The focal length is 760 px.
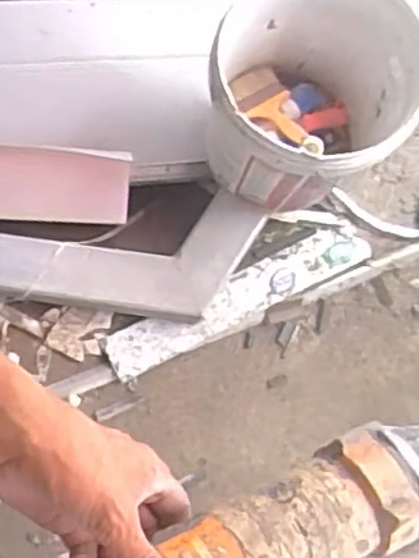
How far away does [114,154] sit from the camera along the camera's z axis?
140.5 cm

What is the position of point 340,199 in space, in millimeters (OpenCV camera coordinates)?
(257, -160, 1599)

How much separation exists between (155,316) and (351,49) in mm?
572

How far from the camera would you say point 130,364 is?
4.640 ft

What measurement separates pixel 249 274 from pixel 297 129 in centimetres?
31.0

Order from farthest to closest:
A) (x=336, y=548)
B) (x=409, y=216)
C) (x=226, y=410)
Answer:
(x=409, y=216)
(x=226, y=410)
(x=336, y=548)

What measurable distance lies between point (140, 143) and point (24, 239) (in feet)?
0.980

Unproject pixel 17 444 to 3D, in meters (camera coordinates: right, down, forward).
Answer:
(-0.102, 0.088, 0.390)

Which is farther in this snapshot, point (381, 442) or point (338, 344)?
point (338, 344)

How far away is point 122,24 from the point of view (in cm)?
148.4

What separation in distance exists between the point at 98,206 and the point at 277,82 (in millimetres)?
388

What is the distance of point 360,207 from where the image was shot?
1611 millimetres

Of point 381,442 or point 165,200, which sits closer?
point 381,442

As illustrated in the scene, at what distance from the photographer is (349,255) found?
1573 mm

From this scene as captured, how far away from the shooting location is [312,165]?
3.686 ft

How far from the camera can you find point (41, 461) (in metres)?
0.390

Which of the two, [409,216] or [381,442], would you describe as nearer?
[381,442]

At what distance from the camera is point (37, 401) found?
1.306ft

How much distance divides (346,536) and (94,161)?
105.7cm

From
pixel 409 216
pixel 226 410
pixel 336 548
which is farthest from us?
pixel 409 216

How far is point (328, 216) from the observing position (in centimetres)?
158.7

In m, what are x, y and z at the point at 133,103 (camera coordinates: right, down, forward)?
(-0.151, -0.340, 1.487)

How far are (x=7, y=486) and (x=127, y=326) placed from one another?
1038 millimetres
